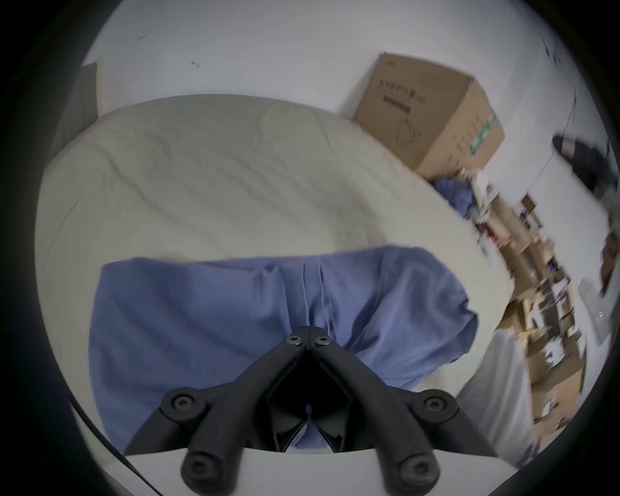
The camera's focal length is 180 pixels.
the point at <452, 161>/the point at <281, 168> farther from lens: the point at <452, 161>
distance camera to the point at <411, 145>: 60.9 centimeters
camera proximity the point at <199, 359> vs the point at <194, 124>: the point at <199, 359>
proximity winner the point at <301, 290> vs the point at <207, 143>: the point at <301, 290>
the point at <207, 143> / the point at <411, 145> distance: 73.5 centimeters
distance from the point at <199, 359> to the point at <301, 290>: 10.5 centimeters
